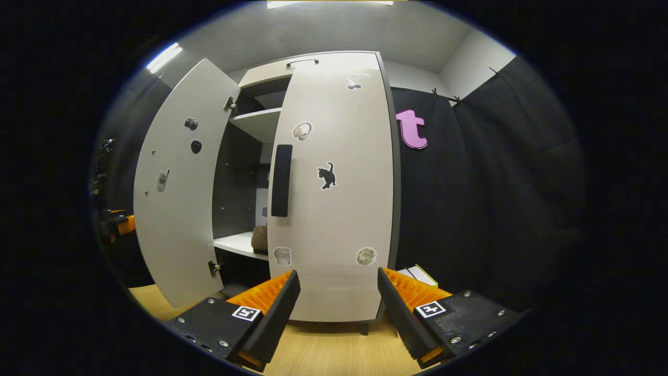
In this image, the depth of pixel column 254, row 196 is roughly 67.5 cm.
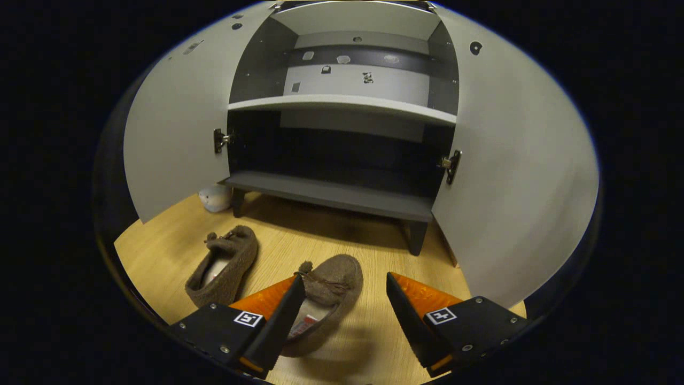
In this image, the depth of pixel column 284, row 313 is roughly 8.1 cm.
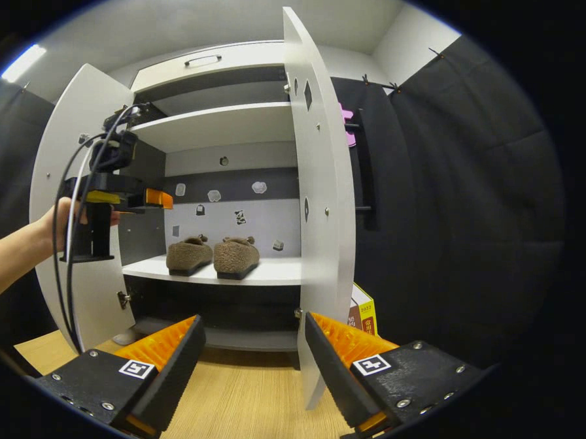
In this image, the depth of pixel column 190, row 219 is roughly 69.9 cm.
